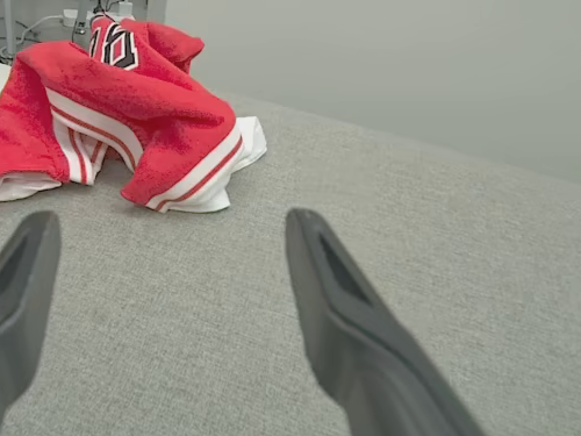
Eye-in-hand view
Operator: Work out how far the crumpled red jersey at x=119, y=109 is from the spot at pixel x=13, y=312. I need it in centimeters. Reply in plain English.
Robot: The crumpled red jersey at x=119, y=109 and the spot at pixel x=13, y=312 are 26.8 cm apart.
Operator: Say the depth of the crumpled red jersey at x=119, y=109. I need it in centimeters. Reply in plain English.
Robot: From the lens, the crumpled red jersey at x=119, y=109 is about 32.3 cm away.
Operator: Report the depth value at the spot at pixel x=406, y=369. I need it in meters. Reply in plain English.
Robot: Looking through the camera, the spot at pixel x=406, y=369 is about 0.077 m away.
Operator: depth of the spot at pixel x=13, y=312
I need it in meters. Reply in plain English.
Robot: The depth of the spot at pixel x=13, y=312 is 0.074 m.
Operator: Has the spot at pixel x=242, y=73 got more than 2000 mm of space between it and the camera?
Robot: no
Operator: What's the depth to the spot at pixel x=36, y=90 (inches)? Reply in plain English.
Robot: The spot at pixel x=36, y=90 is at a depth of 13.3 in.
